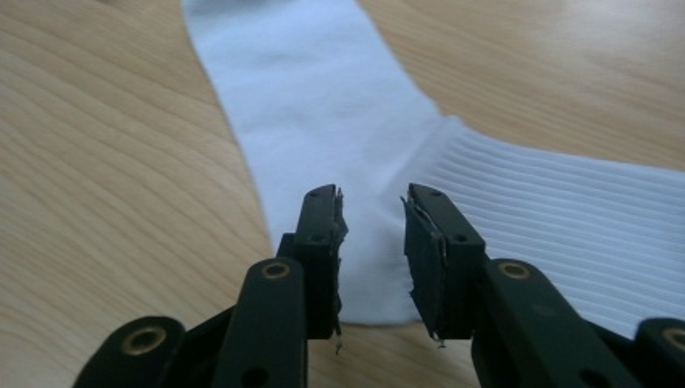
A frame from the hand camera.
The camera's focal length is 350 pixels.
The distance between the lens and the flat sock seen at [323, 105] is 16.0 cm.
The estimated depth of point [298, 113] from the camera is 16.0 cm.
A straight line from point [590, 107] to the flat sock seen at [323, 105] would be 11.1 cm long.
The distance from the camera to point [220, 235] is 14.2 cm.
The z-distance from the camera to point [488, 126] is 14.5 cm.
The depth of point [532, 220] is 12.8 cm.
